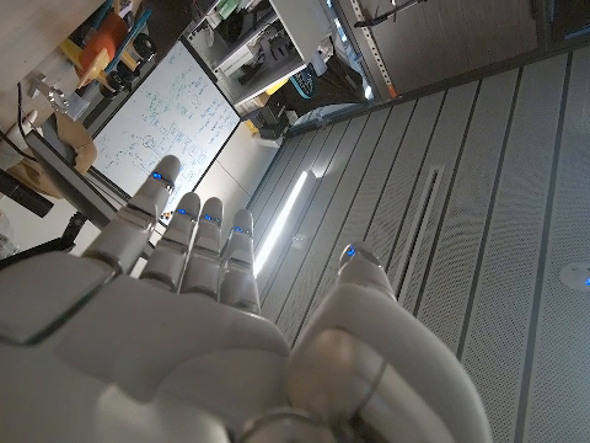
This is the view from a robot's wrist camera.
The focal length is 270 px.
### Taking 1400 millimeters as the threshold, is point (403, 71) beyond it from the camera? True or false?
True

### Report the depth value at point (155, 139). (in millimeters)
1940

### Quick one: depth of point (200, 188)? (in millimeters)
2471

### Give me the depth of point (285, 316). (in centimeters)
183.6

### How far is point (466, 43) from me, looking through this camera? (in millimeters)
2011

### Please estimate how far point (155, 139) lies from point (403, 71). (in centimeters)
196.1

